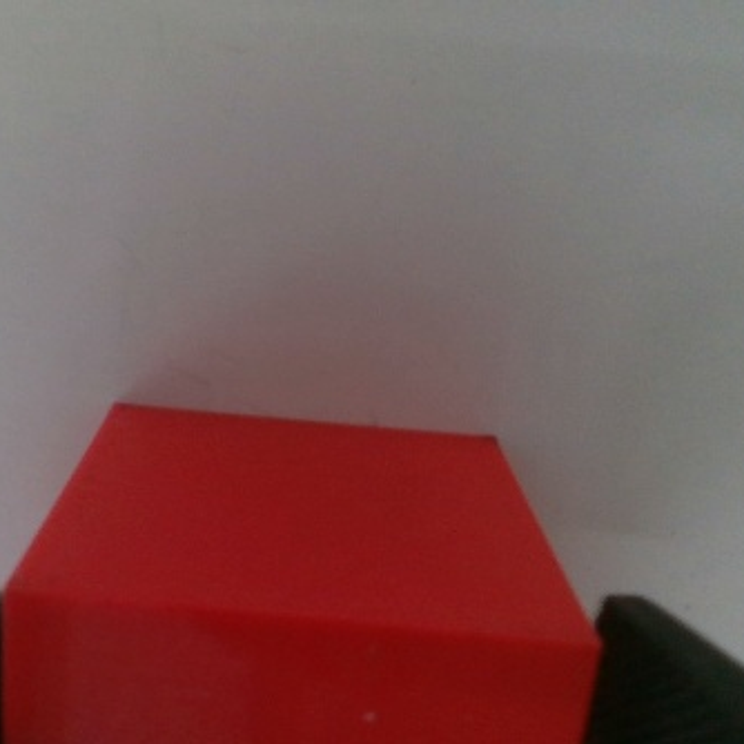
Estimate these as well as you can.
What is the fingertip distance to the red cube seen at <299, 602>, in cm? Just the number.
3.2
